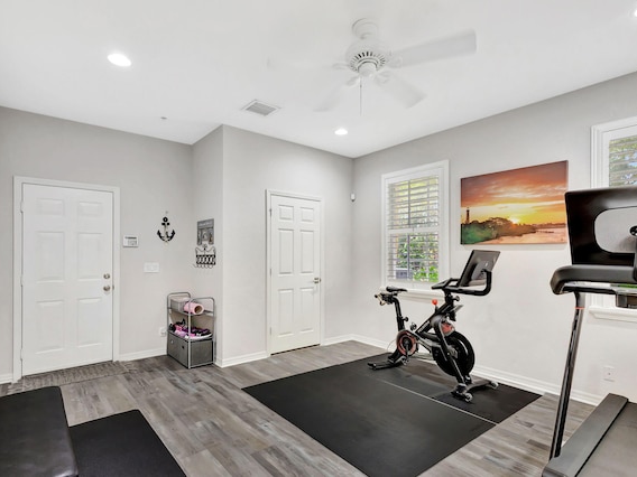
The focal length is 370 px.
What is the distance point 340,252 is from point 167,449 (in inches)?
137

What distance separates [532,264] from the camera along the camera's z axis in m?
3.56

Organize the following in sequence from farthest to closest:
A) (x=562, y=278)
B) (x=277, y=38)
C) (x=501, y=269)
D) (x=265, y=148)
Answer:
(x=265, y=148)
(x=501, y=269)
(x=277, y=38)
(x=562, y=278)

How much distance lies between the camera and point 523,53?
8.91ft

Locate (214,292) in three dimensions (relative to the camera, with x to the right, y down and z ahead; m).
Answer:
(-1.23, 0.65, 4.37)

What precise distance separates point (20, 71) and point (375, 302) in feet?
14.8

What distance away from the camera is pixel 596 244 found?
1477mm

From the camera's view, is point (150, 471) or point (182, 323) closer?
point (150, 471)

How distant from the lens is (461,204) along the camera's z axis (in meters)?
4.14

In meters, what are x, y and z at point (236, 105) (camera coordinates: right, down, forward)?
(-0.83, -1.34, 3.71)

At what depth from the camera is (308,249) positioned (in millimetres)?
5083

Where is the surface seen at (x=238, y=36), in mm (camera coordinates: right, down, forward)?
(-551, -1393, 2537)

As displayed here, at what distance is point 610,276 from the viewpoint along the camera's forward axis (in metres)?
1.42

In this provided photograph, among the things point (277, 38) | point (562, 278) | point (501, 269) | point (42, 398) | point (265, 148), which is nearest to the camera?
point (562, 278)

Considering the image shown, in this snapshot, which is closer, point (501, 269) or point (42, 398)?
point (42, 398)

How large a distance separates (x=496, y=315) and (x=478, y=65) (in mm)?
2441

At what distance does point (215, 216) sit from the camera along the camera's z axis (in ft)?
14.4

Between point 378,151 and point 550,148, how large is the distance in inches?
89.0

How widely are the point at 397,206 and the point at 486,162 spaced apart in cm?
130

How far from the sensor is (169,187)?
4851mm

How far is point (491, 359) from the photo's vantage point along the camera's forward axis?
387 cm

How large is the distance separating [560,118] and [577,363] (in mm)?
2239

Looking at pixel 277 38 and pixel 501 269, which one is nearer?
pixel 277 38
